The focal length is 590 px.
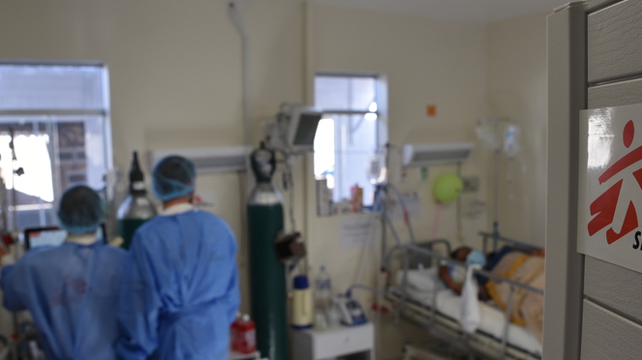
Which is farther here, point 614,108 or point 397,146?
point 397,146

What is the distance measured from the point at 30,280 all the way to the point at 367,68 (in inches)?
117

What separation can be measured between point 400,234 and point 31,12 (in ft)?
10.4

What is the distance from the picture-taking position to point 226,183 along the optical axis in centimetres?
427

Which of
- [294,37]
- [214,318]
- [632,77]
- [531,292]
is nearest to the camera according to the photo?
[632,77]

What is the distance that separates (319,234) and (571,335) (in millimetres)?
3830

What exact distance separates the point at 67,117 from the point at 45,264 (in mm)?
1297

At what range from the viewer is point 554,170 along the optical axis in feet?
2.87

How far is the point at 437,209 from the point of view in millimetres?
5226

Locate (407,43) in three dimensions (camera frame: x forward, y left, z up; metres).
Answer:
(5.00, -0.71, 1.13)

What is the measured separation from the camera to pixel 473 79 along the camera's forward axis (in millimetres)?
5391

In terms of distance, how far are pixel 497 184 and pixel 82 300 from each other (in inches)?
146

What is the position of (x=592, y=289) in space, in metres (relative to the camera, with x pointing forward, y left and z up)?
(0.81, -0.37, -0.15)

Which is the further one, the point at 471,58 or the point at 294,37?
the point at 471,58

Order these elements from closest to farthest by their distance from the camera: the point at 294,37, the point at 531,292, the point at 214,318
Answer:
the point at 214,318 < the point at 531,292 < the point at 294,37

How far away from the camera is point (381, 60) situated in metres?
4.87

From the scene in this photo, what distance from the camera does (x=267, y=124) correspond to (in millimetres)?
4311

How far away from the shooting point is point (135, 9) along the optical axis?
3.91 m

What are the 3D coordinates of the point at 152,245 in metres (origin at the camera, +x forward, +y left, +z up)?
(2.87, 0.82, -0.32)

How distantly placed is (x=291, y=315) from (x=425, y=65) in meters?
2.39

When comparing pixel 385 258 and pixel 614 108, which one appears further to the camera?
pixel 385 258

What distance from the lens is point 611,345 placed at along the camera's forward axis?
0.76 m

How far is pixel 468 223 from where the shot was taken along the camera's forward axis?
5.42 meters
